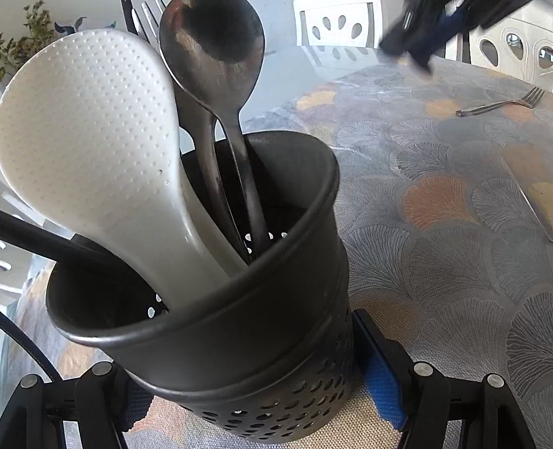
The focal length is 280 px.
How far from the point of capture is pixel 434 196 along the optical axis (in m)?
0.15

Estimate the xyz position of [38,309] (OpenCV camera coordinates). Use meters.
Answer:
(-0.247, 0.085, 0.195)

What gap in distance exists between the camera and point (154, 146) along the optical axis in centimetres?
6.4

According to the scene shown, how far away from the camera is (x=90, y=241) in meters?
0.06

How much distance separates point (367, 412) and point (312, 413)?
0.03m

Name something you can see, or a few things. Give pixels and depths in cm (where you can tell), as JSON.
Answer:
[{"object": "white dimpled plastic rice paddle", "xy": [92, 144], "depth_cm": 6.1}, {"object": "slim silver handle", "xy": [530, 202]}, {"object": "large dark metal serving spoon", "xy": [213, 46], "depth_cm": 7.3}, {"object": "silver fork", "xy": [149, 16]}, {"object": "black perforated metal utensil holder", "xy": [262, 345], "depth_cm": 4.8}]

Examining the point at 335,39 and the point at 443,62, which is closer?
the point at 443,62

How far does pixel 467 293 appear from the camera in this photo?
0.11 m

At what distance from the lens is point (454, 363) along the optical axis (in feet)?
0.29

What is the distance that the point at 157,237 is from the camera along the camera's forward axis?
63 millimetres

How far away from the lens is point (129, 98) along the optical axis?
2.44 inches

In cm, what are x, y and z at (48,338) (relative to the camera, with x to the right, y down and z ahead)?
(-19.9, 9.8, 16.4)

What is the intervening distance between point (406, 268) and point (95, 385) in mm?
140

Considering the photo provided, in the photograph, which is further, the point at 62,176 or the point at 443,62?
the point at 443,62

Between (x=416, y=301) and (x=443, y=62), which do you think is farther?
(x=443, y=62)

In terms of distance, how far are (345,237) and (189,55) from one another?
0.399 ft

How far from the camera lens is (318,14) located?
66.7cm
